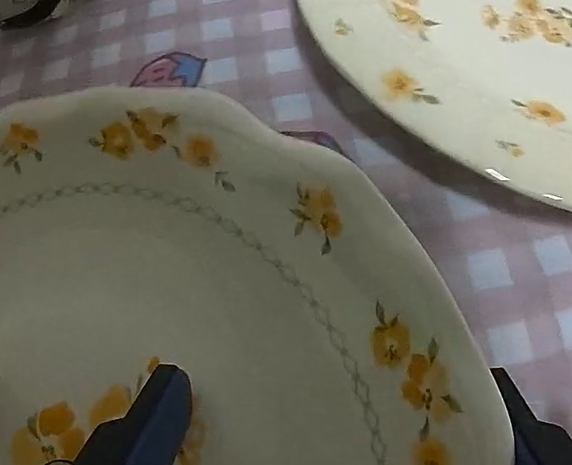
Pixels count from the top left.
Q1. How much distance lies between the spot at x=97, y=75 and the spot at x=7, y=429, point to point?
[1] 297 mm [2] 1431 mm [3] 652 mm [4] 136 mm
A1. 4

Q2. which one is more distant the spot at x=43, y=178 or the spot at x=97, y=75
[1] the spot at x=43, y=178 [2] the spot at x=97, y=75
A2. 2

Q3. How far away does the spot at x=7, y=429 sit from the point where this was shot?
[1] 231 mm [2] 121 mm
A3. 2

